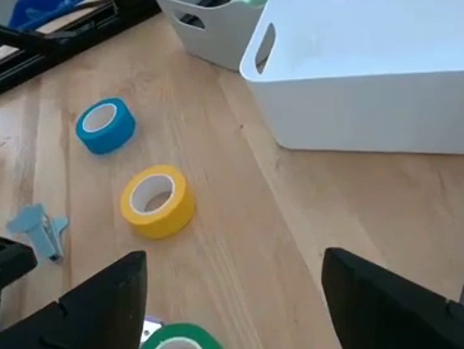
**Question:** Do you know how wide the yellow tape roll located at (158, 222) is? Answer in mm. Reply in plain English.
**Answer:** The physical width of the yellow tape roll located at (158, 222) comes out to 57 mm.

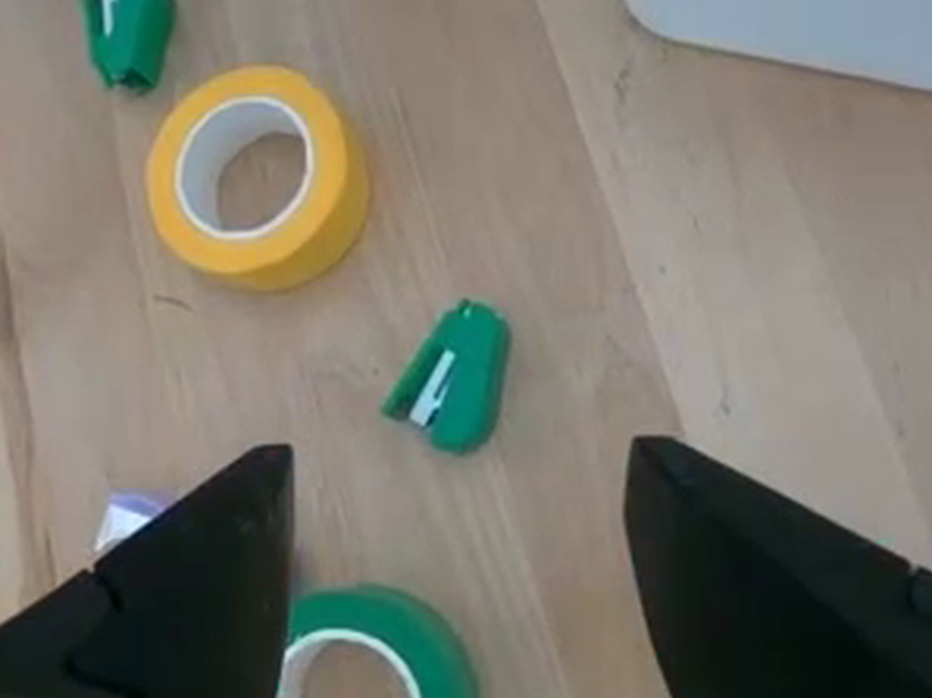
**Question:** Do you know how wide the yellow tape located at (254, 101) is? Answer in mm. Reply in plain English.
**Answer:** The physical width of the yellow tape located at (254, 101) comes out to 61 mm.

